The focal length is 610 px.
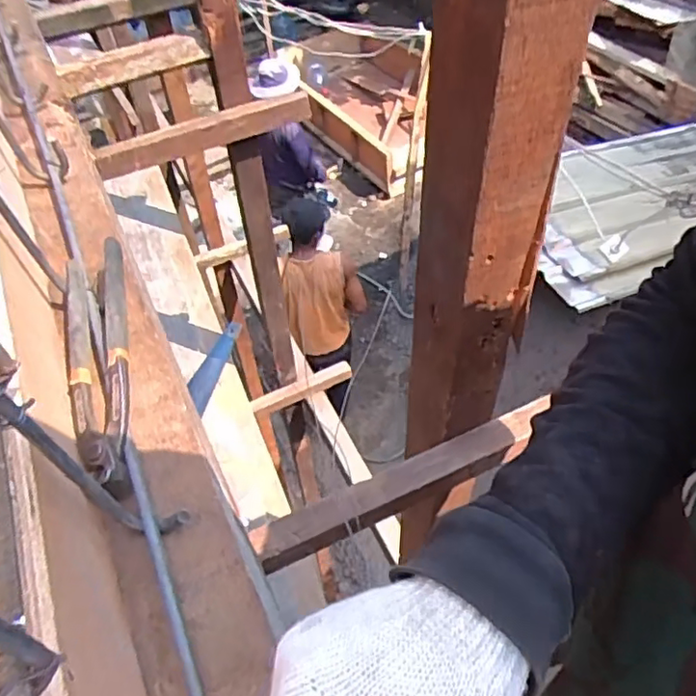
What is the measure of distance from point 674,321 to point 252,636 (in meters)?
0.287

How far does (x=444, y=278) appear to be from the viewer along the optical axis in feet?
1.483

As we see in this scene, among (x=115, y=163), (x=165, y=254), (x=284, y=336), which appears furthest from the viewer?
(x=165, y=254)

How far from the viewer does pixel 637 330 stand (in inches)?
12.33

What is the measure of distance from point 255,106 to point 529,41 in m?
0.735

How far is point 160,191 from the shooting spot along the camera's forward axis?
1968 mm

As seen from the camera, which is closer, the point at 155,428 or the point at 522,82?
the point at 522,82

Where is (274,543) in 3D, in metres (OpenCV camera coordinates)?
(-0.062, 0.165, 0.520)

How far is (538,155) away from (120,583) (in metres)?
0.361

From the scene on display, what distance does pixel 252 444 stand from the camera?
1.387 metres

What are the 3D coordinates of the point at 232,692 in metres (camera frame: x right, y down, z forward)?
(-0.063, 0.189, 0.338)

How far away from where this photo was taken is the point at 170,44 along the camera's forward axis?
2.913ft

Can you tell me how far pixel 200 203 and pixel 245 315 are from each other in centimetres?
43.0

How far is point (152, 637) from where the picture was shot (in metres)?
0.361

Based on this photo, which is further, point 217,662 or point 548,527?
point 217,662

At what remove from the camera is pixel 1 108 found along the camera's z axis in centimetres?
77.7

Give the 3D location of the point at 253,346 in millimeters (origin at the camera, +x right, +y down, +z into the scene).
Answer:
(-334, -5, 2162)

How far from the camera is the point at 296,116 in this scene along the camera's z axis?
1.016m

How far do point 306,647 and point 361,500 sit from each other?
0.317 metres

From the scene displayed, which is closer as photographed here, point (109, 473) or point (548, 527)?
point (548, 527)

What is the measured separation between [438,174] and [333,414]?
4.081 ft

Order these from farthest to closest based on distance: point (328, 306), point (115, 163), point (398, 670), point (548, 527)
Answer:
point (328, 306)
point (115, 163)
point (548, 527)
point (398, 670)

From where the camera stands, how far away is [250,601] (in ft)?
1.205
